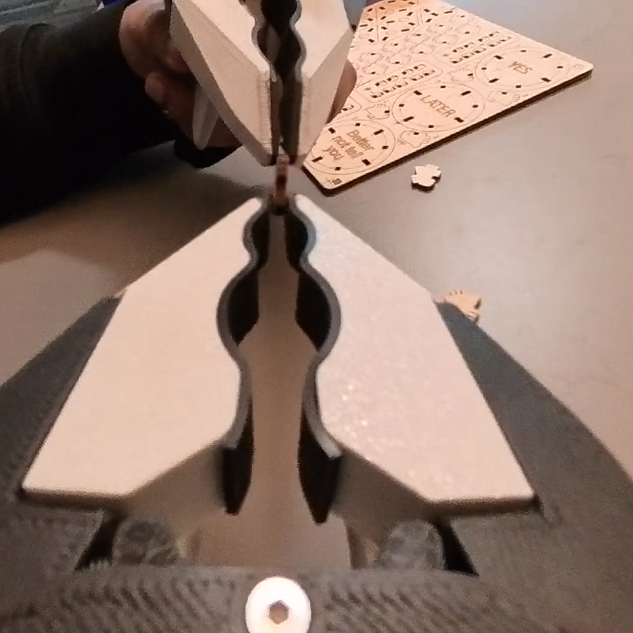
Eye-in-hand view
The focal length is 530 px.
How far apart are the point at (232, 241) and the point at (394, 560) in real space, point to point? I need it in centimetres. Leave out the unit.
6.7
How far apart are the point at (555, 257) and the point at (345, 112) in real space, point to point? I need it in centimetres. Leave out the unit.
16.0
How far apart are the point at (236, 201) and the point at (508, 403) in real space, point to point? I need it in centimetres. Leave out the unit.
23.8
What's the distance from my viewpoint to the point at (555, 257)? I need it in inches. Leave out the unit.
9.3
